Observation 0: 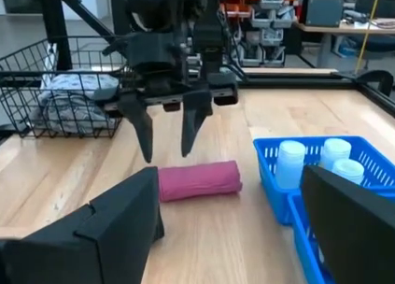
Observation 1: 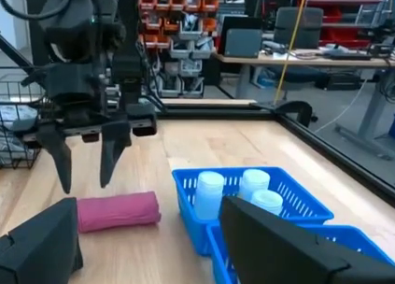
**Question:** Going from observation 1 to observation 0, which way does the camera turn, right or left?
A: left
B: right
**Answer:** A: left

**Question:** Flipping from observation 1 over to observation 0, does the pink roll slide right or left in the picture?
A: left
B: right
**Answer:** B: right

